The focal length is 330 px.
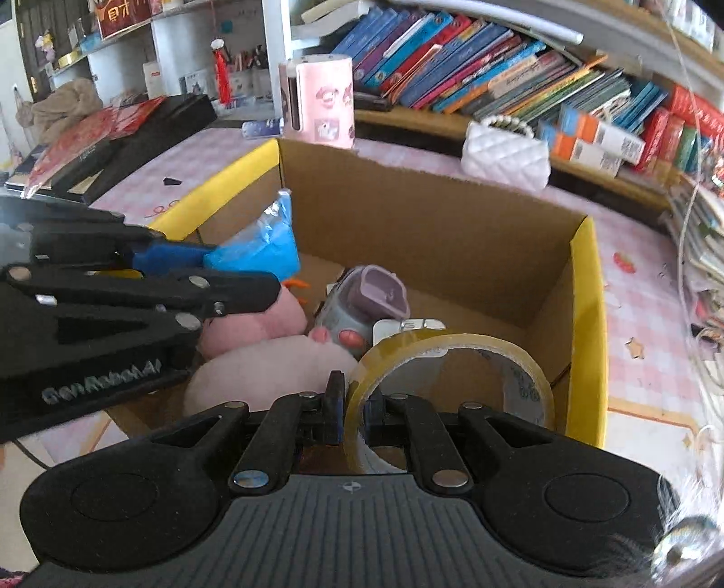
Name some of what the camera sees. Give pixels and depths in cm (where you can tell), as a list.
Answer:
- grey-purple toy [362,303]: 20.3 cm
- pink plush [267,358]
- yellow tape roll [453,376]: 23.4 cm

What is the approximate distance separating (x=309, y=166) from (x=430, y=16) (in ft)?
1.357

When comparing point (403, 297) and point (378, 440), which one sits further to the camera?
point (403, 297)

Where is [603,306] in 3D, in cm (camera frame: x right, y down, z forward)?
(11.5, 0.3, 12.2)

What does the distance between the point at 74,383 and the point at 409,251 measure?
238 mm

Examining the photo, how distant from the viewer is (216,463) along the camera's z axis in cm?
6.1

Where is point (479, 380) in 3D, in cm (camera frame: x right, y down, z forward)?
(9.5, 5.8, 22.9)

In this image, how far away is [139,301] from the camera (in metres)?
0.084

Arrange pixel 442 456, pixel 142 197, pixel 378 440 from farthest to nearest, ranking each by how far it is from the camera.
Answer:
pixel 142 197, pixel 378 440, pixel 442 456

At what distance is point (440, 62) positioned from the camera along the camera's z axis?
44.4 cm

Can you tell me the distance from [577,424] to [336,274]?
0.236 m

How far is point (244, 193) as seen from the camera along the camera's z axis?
0.231 metres

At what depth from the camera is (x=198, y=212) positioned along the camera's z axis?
0.197m

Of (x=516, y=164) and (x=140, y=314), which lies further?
(x=516, y=164)

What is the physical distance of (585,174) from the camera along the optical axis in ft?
1.319

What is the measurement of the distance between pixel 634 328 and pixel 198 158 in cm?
66.5

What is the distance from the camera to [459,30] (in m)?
0.389

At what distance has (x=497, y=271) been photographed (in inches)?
9.06
